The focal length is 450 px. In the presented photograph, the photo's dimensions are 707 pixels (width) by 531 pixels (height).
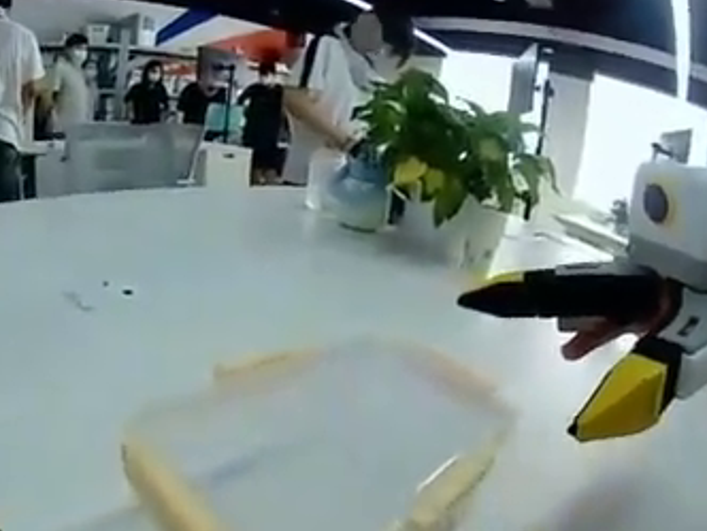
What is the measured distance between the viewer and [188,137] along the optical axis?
7.420 ft

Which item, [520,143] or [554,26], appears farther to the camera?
[554,26]

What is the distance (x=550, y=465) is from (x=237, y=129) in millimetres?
4030

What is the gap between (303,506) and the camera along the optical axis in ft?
0.70

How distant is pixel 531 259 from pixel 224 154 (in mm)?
2580

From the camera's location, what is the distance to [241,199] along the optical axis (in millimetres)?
1052

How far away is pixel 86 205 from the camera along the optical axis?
0.79 m

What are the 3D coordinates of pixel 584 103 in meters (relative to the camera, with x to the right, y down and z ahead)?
(2.912, -2.046, 4.809)

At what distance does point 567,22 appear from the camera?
422.5cm

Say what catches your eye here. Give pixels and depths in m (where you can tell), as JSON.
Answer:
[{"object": "plant", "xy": [444, 148], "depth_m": 0.738}, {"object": "container", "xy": [316, 463]}]

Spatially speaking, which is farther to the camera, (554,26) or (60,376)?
(554,26)

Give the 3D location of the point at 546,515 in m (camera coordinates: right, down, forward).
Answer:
(0.133, 0.151, 0.241)

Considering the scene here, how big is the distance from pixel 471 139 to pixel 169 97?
460.2 cm

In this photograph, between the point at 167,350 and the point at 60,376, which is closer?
the point at 60,376

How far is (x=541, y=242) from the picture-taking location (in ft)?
4.58

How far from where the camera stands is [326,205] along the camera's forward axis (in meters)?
0.95

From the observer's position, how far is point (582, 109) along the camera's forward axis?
4836 mm

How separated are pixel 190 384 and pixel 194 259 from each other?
0.972ft
